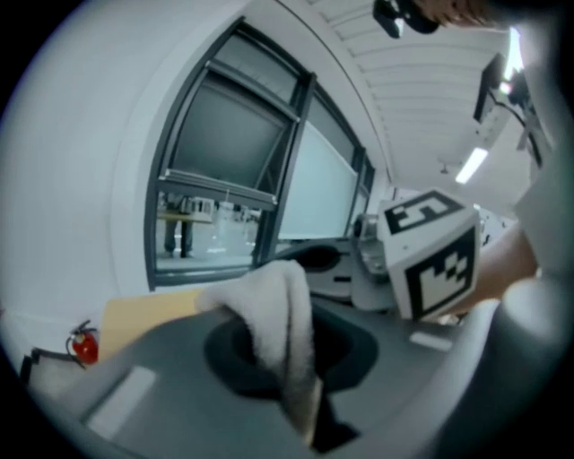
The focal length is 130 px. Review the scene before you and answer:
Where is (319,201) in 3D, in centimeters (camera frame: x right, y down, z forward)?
(38.0, -32.6, 157.3)

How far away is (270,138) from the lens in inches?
42.54

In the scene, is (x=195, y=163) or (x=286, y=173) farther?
(x=286, y=173)

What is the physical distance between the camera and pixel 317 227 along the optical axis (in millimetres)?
1678

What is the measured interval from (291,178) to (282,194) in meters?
0.16

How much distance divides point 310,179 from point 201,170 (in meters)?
1.04

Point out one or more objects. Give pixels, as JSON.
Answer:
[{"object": "cloth", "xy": [279, 313]}]

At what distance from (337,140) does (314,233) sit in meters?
1.30

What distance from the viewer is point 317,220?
1.65 metres

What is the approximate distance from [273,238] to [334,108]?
1792 mm

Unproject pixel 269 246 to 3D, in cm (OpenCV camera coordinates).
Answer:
(-16.1, 16.2, 116.9)

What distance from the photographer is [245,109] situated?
0.85 meters

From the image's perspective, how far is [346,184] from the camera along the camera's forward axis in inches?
73.00

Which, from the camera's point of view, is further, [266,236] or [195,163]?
[266,236]

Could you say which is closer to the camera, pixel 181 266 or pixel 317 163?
pixel 181 266

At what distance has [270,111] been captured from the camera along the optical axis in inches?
36.62

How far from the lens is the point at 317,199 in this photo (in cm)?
154.7

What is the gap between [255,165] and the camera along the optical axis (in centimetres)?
109.1
